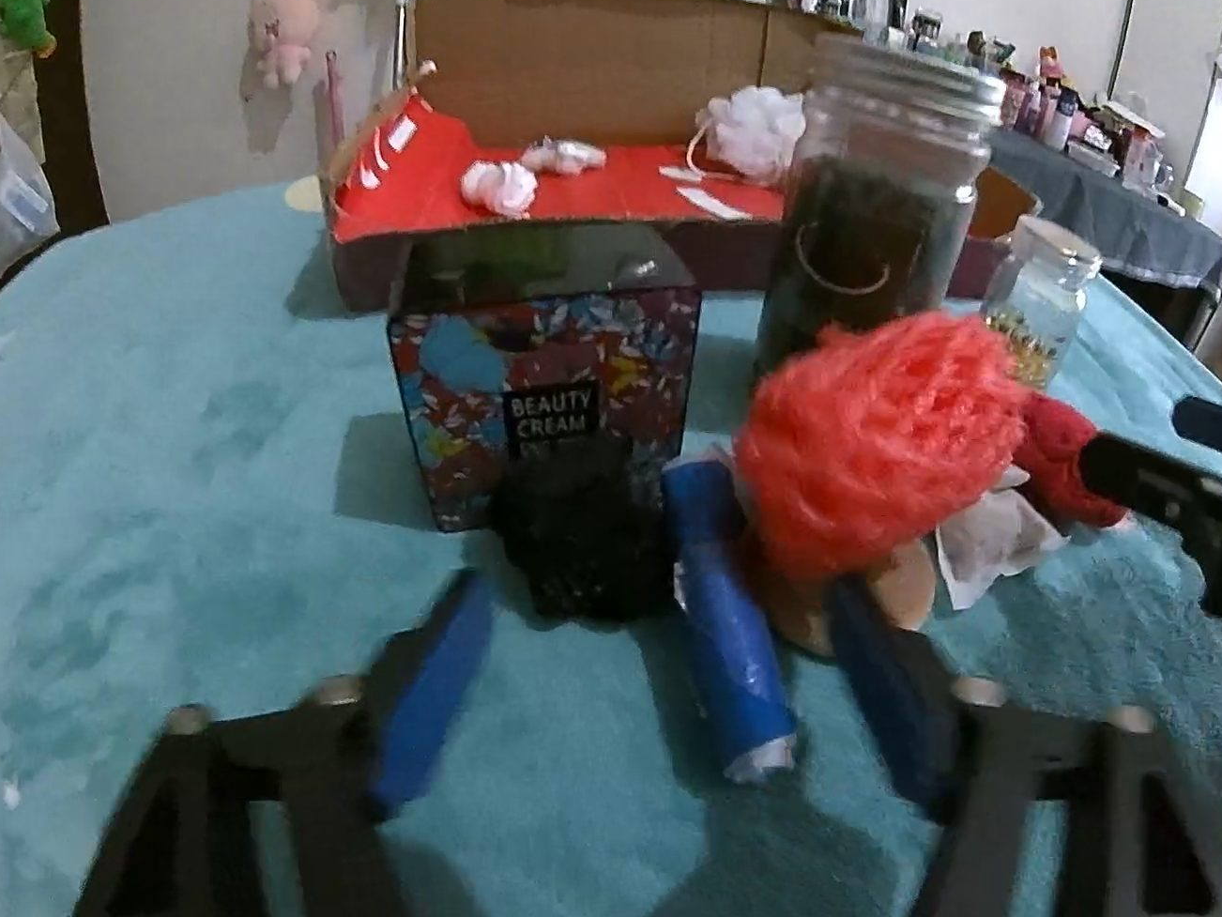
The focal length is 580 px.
The blue roll seen at 731,654 width?
A) 6.6 cm B) 1.7 cm C) 13.3 cm D) 3.3 cm
B
From the camera, how far is the blue roll seen at 731,654?
A) 10.6 cm B) 19.4 cm
A
